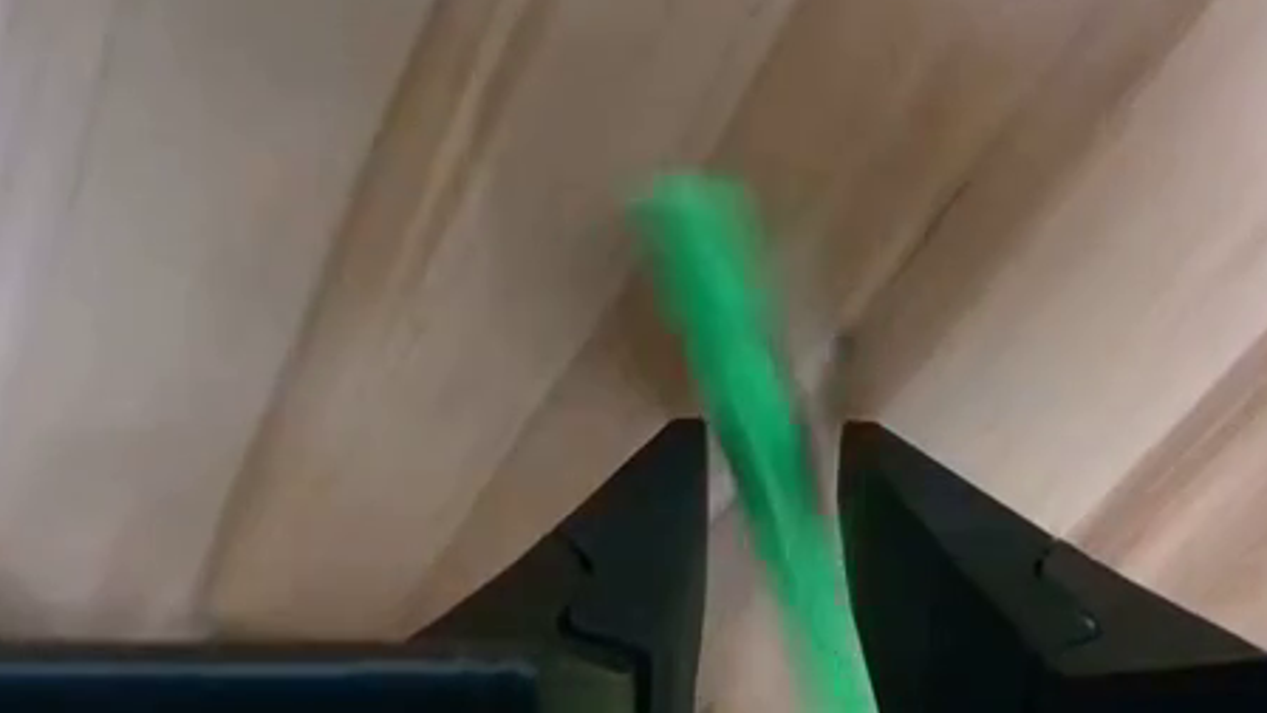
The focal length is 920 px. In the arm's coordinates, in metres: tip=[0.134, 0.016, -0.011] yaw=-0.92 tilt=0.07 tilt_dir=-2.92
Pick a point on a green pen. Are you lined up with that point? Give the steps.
Green pen: at (736, 343)
Spot straight below the gripper: (788, 448)
Gap right in the image ≈ -0.007 m
Gap up in the image ≈ 0.014 m
Image right, in the arm's axes = (cos(yaw), sin(yaw)) = (cos(-0.92), sin(-0.92)) = (0.606, -0.796)
Image up, in the arm's axes = (-sin(yaw), cos(yaw)) = (0.796, 0.606)
Move = gap right · image right + gap up · image up = -0.007 · (0.606, -0.796) + 0.014 · (0.796, 0.606) = (0.007, 0.014) m
Goal = tip + move = (0.134, 0.016) + (0.007, 0.014) = (0.141, 0.030) m
Length of the move = √(0.007² + 0.014²) = 0.016 m
Lined up (within 0.02 m)? 0.016 < 0.02, so yes
